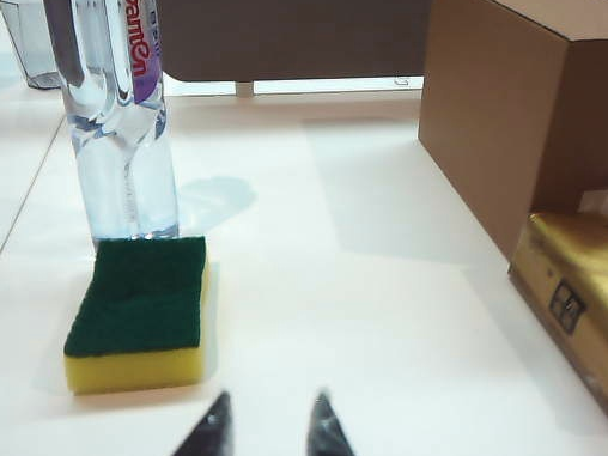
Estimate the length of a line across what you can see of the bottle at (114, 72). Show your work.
True size ≈ 5.7 cm
Edges: (62, 80), (159, 66)
Size in pixels = √((159 - 62)² + (80 - 66)²) = 98 px
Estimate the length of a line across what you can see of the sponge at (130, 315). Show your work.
True size ≈ 6.8 cm
Edges: (76, 317), (200, 313)
Size in pixels = √((200 - 76)² + (317 - 313)²) = 124 px
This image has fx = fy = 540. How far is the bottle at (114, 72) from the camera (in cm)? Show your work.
Distance from the camera = focal length × true size / size in pixels = 540 × 5.7 / 98 = 31.4 cm
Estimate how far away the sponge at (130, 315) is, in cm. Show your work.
Distance from the camera = focal length × true size / size in pixels = 540 × 6.8 / 124 = 29.6 cm
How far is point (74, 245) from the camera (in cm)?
41.1
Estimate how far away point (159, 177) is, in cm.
38.2
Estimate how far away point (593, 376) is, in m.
0.306
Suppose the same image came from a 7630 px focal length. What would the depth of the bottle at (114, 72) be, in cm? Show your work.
Distance from the camera = focal length × true size / size in pixels = 7630 × 5.7 / 98 = 443.8 cm
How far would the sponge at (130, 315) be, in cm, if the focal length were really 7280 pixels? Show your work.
Distance from the camera = focal length × true size / size in pixels = 7280 × 6.8 / 124 = 399.2 cm
